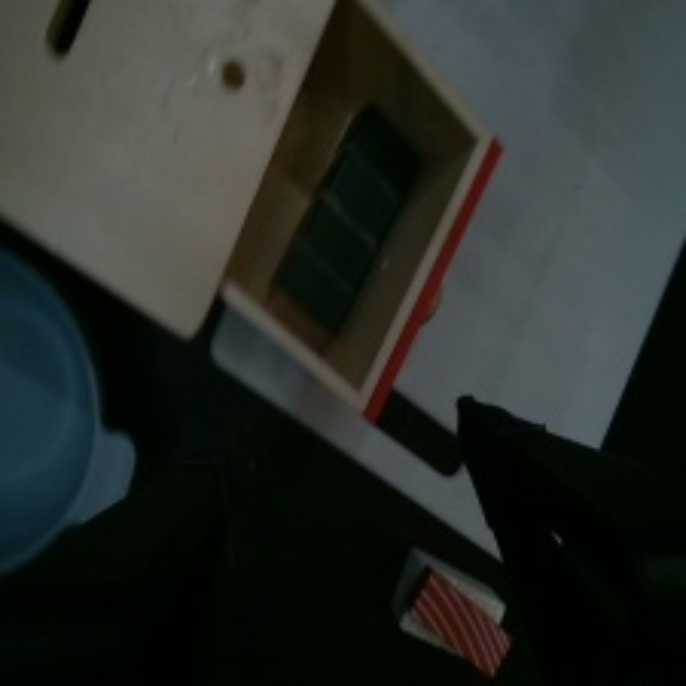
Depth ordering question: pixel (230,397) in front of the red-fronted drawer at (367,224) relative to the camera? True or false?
false

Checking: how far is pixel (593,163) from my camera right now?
about 0.300 metres

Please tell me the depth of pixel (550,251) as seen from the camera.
about 0.303 metres

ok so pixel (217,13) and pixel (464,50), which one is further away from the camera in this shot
pixel (464,50)

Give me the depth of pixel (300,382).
about 0.280 metres

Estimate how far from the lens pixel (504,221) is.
about 0.294 metres

